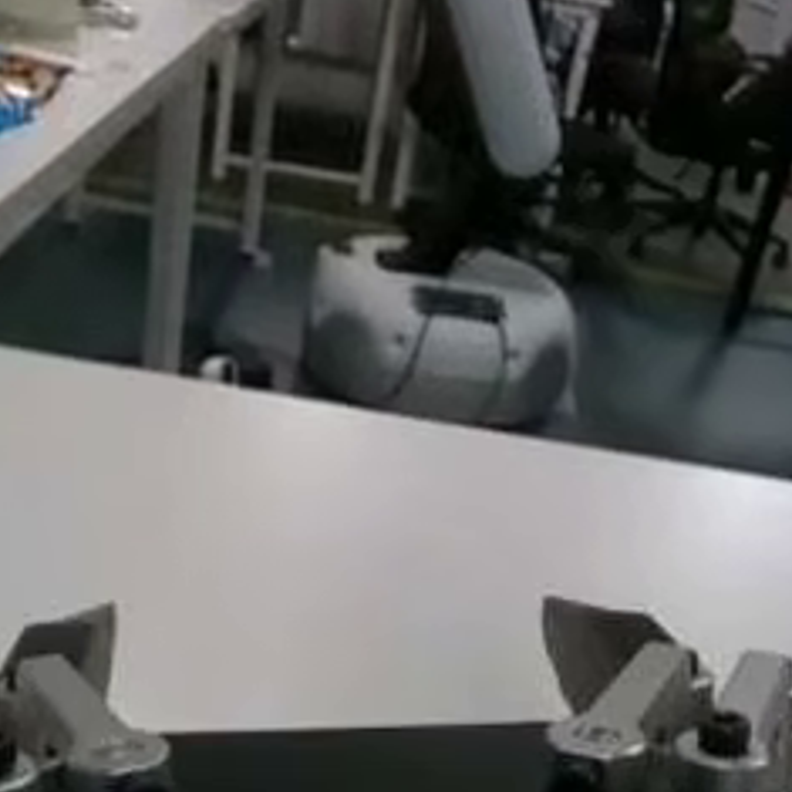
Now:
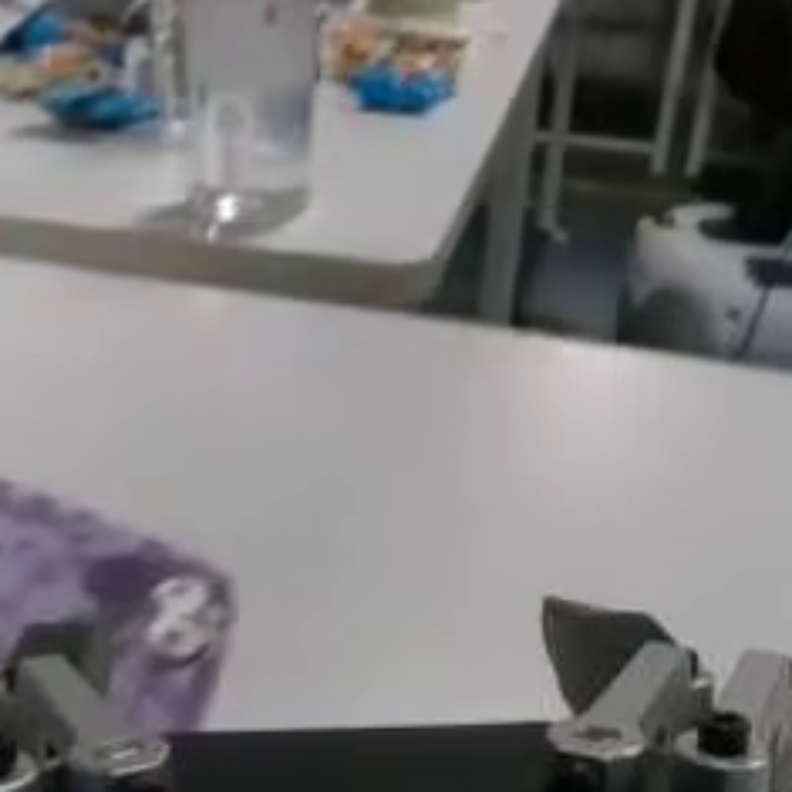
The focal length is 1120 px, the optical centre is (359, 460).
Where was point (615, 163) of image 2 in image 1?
[326, 191]
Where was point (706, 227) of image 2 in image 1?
[381, 256]
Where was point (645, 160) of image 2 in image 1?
[353, 190]
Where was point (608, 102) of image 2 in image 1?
[322, 134]
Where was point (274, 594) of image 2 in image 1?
out of view
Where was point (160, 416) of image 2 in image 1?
out of view
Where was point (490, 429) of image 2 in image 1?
out of view
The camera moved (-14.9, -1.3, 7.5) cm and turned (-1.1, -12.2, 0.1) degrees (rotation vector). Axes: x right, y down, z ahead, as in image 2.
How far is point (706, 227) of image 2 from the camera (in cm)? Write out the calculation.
In image 1: (381, 256)
Lens distortion: small
Without the rotation = (381, 256) rotated by (1.1, 12.2, -0.1) degrees = (624, 227)
Disparity in x = 624 - 706 = -82 px
Pixels from centre = 624 - 359 = 265 px
Depth = (focal length × move right - pixels from centre × move ahead) / disparity = (1120 × (-14.9) - 265 × 7.5) / (-82) = (-16688 - 1987.5) / (-82) = -18675.5 / (-82) = 227.8 cm
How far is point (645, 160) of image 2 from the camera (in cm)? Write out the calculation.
In image 1: (353, 190)
Lens distortion: small
Without the rotation = (353, 190) rotated by (1.1, 12.2, -0.1) degrees = (595, 161)
Disparity in x = 595 - 645 = -50 px
Pixels from centre = 595 - 359 = 236 px
Depth = (focal length × move right - pixels from centre × move ahead) / disparity = (1120 × (-14.9) - 236 × 7.5) / (-50) = (-16688 - 1770) / (-50) = -18458 / (-50) = 369.2 cm
